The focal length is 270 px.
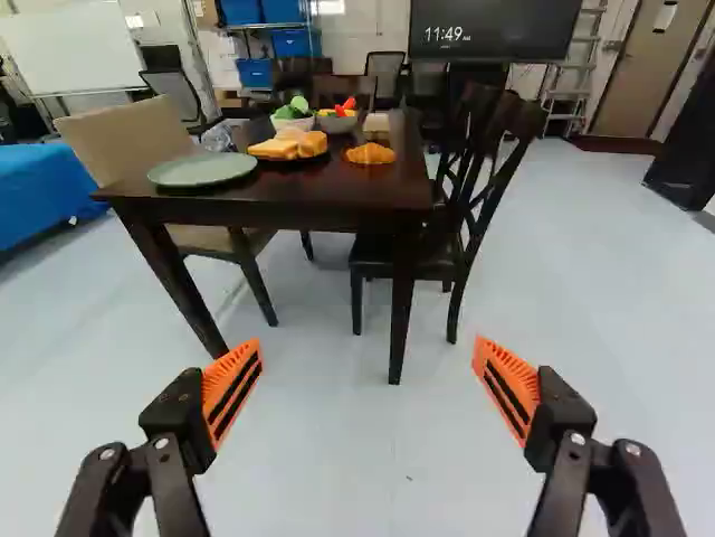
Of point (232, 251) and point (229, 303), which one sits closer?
point (232, 251)

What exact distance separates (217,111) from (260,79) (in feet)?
3.051

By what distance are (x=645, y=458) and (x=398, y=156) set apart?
33.78 inches

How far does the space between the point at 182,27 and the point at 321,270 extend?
4748 millimetres

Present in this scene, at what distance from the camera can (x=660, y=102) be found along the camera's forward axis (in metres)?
3.680

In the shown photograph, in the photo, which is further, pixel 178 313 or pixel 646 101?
pixel 646 101

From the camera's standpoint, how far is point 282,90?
3.059m

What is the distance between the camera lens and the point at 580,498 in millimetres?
84

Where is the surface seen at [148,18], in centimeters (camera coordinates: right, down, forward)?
(-310.3, -366.6, 358.6)

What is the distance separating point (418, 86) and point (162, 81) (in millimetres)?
2871

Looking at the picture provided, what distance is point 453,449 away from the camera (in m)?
0.813

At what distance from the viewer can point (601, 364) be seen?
1.042 meters

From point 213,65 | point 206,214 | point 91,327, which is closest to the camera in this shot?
point 206,214

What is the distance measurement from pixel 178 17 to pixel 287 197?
17.090 feet

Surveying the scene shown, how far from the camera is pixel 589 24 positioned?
3258 millimetres

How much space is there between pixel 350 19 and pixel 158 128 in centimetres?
364.1

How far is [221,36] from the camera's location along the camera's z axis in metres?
3.242

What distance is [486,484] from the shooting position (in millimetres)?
745

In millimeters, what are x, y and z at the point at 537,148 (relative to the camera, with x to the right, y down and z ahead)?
(2264, -1746, 3546)

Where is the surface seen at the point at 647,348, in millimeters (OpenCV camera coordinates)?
(1170, 291, 1093)

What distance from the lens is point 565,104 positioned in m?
3.826

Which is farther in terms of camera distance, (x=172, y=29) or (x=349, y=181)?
(x=172, y=29)

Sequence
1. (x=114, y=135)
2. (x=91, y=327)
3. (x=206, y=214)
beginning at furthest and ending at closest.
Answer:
(x=91, y=327) → (x=114, y=135) → (x=206, y=214)
